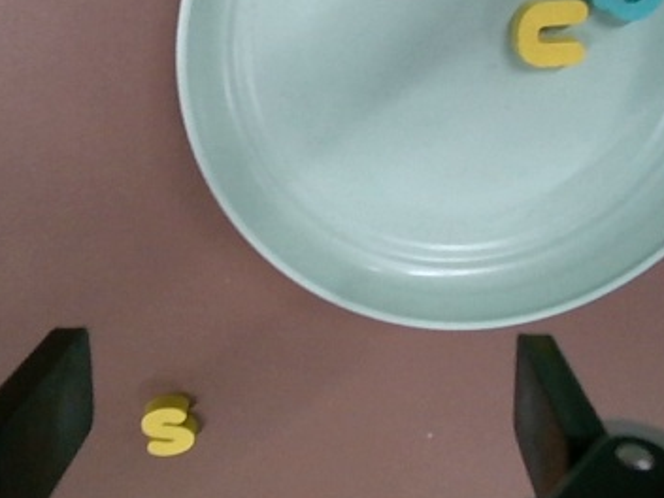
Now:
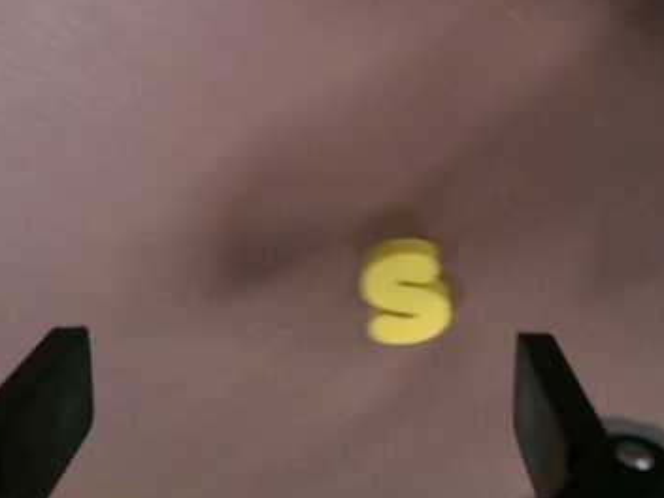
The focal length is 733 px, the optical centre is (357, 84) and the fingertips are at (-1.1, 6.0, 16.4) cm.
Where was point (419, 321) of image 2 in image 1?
[176, 443]
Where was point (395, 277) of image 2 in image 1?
[161, 420]
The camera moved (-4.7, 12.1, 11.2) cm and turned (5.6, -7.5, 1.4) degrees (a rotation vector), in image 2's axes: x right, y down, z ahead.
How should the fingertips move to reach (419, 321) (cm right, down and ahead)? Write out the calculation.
Same point in image 1: (176, 443)
Lens distortion: small
Corrected for the turn = (176, 443) rotated by (-5.6, 7.5, -1.4) degrees = (278, 530)
Parallax in y = 530 - 321 = 209 px
Pixels from centre = 530 - 84 = 446 px
Depth = (focal length * move down - pixels from centre * move ahead) / parallax = (733 * 12.1 - 446 * 11.2) / 209 = (8869.3 - 4995.2) / 209 = 3874.1 / 209 = 18.5 cm
Right of the camera = (x - centre x) * depth / focal length = (419 - 357) * 18.5 / 733 = 1.6 cm
Down from the camera = (y - centre y) * depth / focal length = (321 - 84) * 18.5 / 733 = 6.0 cm
From the fingertips = (right, down, depth) - fingertips = (1.6, 6.0, 18.5) - (-1.1, 6.0, 16.4) = (2.7, 0.0, 2.1) cm
Between the fingers? no
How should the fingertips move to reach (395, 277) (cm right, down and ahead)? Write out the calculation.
Same point in image 1: (161, 420)
Lens distortion: small
Corrected for the turn = (161, 420) rotated by (-5.6, 7.5, -1.4) degrees = (263, 505)
Parallax in y = 505 - 277 = 228 px
Pixels from centre = 505 - 84 = 421 px
Depth = (focal length * move down - pixels from centre * move ahead) / parallax = (733 * 12.1 - 421 * 11.2) / 228 = (8869.3 - 4715.2) / 228 = 4154.1 / 228 = 18.2 cm
Right of the camera = (x - centre x) * depth / focal length = (395 - 357) * 18.2 / 733 = 0.9 cm
Down from the camera = (y - centre y) * depth / focal length = (277 - 84) * 18.2 / 733 = 4.8 cm
From the fingertips = (right, down, depth) - fingertips = (0.9, 4.8, 18.2) - (-1.1, 6.0, 16.4) = (2.0, -1.2, 1.8) cm
Between the fingers? no
